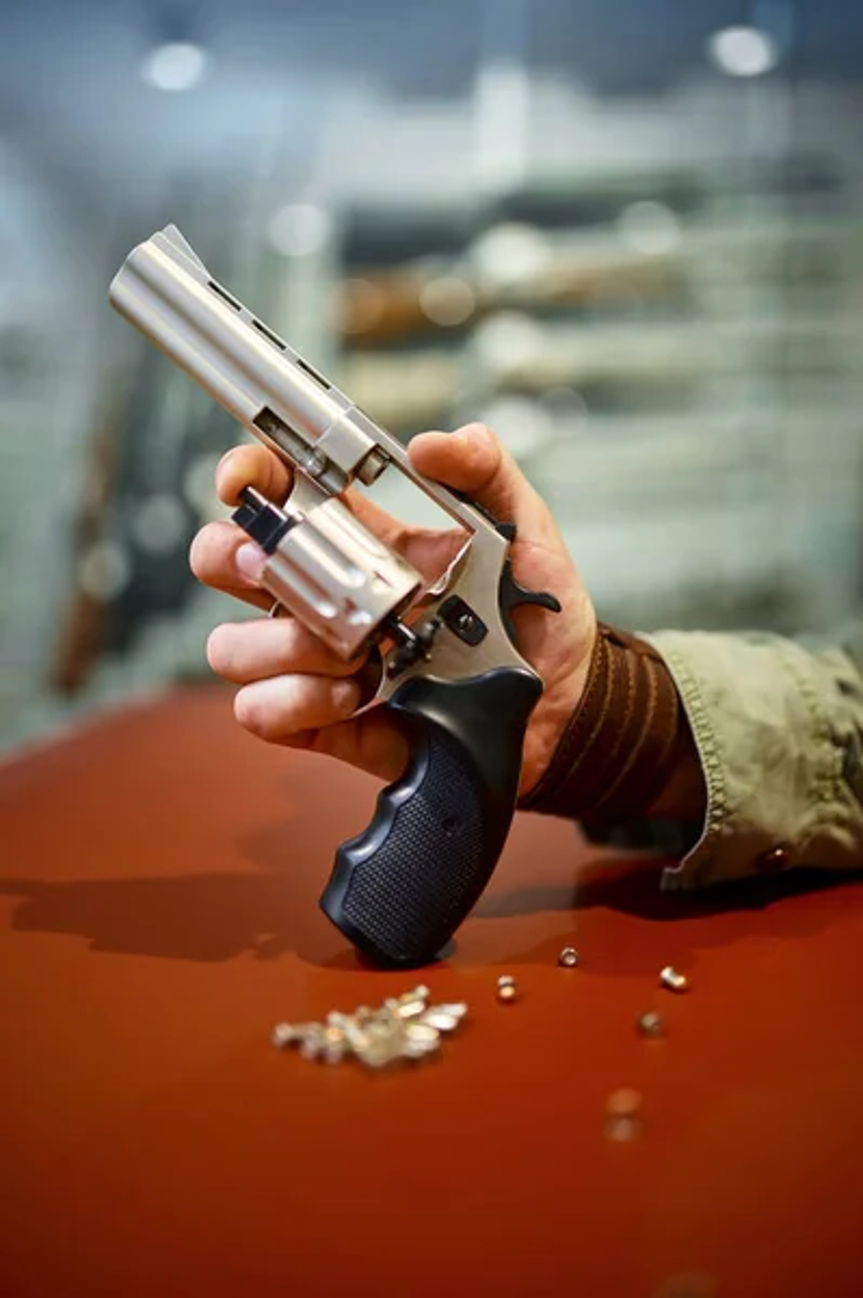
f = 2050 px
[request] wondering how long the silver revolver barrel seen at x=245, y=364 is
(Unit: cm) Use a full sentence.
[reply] Measured along its longest side, the silver revolver barrel seen at x=245, y=364 is about 11.1cm.
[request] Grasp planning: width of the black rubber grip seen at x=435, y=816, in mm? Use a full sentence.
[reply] To grasp the black rubber grip seen at x=435, y=816, the gripper must open about 42mm.
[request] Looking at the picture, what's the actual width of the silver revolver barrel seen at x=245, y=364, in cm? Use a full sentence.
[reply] A gripper closing on the silver revolver barrel seen at x=245, y=364 needs an opening of about 2.9cm.
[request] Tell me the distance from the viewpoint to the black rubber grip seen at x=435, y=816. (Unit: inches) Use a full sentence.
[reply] The camera sees the black rubber grip seen at x=435, y=816 at a depth of 25.6in.
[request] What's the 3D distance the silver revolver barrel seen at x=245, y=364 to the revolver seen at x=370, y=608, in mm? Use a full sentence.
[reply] The 3D distance between the silver revolver barrel seen at x=245, y=364 and the revolver seen at x=370, y=608 comes to 98mm.
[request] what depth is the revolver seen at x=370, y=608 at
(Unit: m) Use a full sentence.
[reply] Seen from the camera, the revolver seen at x=370, y=608 lies at a depth of 0.650m.
